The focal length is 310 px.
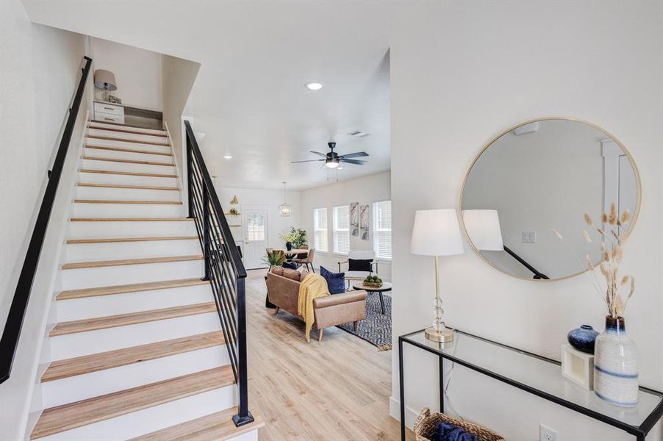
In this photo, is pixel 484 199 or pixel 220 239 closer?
pixel 484 199

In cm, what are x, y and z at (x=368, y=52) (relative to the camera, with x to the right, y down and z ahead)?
(28, -126, 236)

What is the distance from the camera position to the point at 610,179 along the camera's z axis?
4.32 ft

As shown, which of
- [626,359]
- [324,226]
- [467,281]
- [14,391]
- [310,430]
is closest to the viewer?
[626,359]

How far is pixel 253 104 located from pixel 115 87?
3.76 meters

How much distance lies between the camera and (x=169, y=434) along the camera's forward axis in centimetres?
174

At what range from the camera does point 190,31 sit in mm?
2127

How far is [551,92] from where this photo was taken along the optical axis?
4.82 ft

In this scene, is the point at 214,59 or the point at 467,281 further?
the point at 214,59

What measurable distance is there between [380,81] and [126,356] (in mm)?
2854

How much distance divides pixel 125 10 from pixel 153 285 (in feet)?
6.18

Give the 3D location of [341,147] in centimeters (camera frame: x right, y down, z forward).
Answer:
(17, -123, 526)

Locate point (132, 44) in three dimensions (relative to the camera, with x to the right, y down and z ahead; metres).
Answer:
(-1.48, -1.31, 2.33)

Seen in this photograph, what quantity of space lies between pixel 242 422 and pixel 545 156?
2152 mm

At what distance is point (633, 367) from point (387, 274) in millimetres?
6453

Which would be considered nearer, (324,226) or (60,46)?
(60,46)

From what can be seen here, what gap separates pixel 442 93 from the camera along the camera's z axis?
76.8 inches

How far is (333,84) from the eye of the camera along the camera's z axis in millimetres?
2875

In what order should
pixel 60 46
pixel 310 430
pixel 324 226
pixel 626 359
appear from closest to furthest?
pixel 626 359 < pixel 310 430 < pixel 60 46 < pixel 324 226

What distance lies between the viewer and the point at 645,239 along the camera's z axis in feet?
4.00

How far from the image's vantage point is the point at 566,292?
143 cm

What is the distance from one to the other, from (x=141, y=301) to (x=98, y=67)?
5748mm

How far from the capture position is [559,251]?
1470 millimetres
